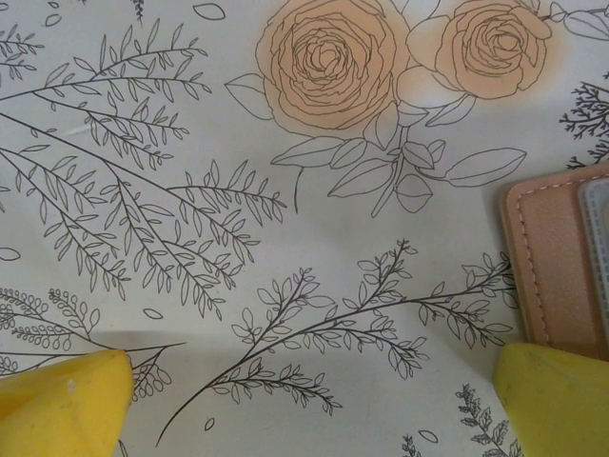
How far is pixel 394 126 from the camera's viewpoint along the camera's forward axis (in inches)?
3.78

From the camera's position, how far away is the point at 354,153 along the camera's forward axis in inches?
3.82

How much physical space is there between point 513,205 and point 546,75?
0.034 m

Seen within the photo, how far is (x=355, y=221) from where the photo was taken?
0.318 feet

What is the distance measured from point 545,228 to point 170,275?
3.85 inches

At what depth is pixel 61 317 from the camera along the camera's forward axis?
0.345 ft

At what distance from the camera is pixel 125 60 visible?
10.3cm

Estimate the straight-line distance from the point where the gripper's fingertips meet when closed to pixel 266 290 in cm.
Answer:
2.3

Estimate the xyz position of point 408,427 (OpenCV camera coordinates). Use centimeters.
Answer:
(2.6, 5.2, 9.5)

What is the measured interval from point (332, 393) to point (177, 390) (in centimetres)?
4.3

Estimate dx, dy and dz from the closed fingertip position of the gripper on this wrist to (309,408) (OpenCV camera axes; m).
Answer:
(-0.001, 0.013, 0.004)

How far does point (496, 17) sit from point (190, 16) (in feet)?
0.266

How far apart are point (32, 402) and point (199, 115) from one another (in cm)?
7.4

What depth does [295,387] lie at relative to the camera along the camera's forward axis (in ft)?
0.323

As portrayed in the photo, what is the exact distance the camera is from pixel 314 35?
0.322 feet

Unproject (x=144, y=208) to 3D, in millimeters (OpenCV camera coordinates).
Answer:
(-46, -6, 103)

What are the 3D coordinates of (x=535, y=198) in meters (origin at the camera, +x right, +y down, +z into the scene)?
(0.056, -0.008, 0.091)

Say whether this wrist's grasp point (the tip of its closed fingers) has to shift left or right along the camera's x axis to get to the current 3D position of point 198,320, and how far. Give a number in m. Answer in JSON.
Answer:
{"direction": "left", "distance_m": 0.032}

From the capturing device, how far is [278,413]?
9.9 cm

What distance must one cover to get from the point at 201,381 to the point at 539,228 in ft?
0.316

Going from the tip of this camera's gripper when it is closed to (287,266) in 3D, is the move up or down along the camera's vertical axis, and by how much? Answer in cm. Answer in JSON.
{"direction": "up", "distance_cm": 2.5}

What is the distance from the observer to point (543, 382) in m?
0.076
